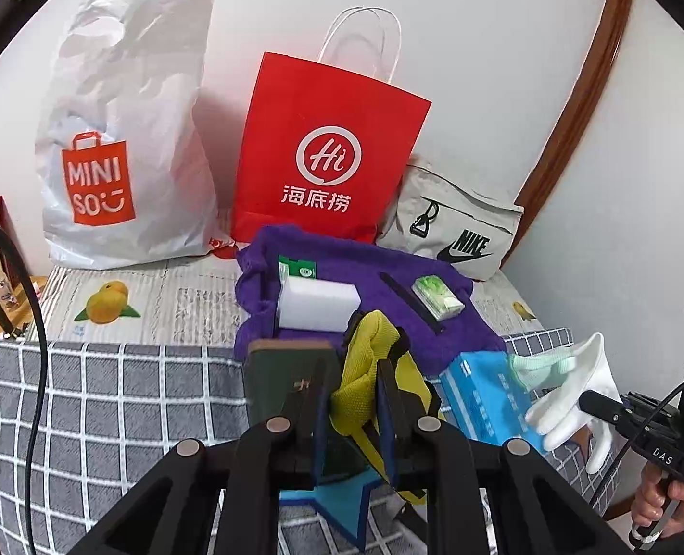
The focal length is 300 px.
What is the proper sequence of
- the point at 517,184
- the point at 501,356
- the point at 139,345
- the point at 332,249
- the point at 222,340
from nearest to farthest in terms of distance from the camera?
the point at 139,345, the point at 222,340, the point at 501,356, the point at 332,249, the point at 517,184

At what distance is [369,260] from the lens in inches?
18.57

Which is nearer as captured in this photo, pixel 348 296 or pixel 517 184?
pixel 348 296

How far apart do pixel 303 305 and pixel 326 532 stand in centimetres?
22.7

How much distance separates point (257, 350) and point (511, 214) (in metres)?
0.577

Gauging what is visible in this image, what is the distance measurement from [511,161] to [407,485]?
2.601 feet

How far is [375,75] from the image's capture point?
423 mm

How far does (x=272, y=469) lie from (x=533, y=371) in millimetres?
224

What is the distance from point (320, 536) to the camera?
6.82 inches

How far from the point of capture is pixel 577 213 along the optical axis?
58.7 centimetres

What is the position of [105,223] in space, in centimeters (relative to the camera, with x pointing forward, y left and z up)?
(23.7, 25.3, 6.2)

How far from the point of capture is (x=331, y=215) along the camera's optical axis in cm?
42.8

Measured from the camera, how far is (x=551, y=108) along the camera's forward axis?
0.533 m

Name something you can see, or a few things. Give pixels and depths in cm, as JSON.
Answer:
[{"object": "yellow pouch", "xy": [373, 368], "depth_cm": 11.0}, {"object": "white block", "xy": [318, 305], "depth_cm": 31.5}, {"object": "white plastic bag", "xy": [125, 128], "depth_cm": 18.9}, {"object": "grey checked blanket", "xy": [116, 392], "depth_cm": 19.4}, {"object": "white glove", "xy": [573, 397], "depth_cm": 16.4}]

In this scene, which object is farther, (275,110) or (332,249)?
(332,249)

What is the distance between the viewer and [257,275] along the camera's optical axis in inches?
13.01

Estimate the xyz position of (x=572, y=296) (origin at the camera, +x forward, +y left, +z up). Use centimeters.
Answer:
(60.7, -61.0, -4.2)

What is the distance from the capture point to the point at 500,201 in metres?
0.540
